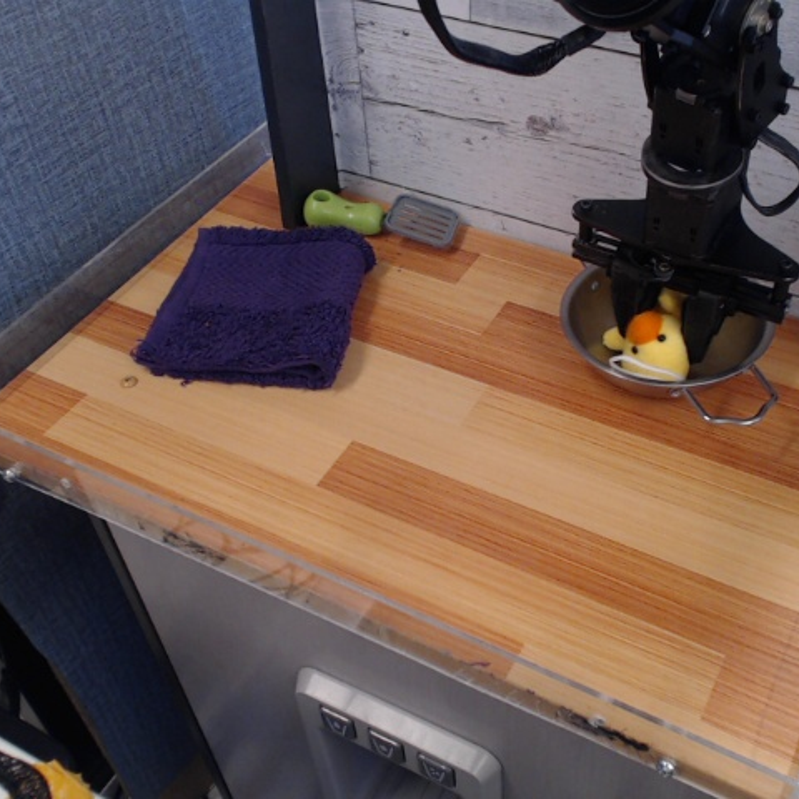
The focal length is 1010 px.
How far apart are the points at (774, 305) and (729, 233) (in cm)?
3.7
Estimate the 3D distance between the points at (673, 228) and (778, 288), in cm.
5.2
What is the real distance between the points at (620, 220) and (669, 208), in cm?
3.6
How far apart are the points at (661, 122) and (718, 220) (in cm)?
5.7
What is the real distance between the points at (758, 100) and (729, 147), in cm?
2.5
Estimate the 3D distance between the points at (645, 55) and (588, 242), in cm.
10.9
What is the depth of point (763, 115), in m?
0.39
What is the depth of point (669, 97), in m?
0.38
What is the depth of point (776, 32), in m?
0.36
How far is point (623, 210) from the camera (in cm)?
45.5
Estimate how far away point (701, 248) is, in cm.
42.7
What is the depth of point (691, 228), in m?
0.42
